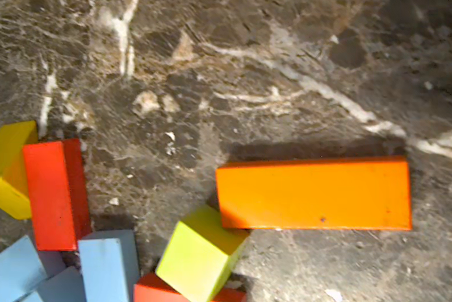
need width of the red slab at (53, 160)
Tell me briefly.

I'd put it at 0.033 metres.

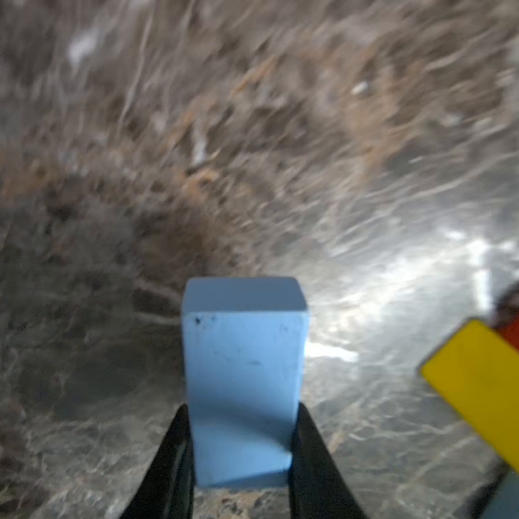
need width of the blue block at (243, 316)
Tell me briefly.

I'd put it at 0.027 metres.

